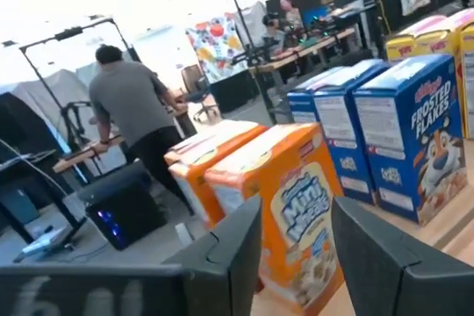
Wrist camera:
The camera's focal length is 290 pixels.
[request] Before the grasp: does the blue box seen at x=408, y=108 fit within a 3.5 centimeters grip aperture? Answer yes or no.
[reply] No
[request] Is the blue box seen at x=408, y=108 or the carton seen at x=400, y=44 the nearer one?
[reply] The blue box
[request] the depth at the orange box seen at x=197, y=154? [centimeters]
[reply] 21.3 centimeters
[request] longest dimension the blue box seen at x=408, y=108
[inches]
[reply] 5.3 inches
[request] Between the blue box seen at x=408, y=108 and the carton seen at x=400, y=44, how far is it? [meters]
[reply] 0.177 meters
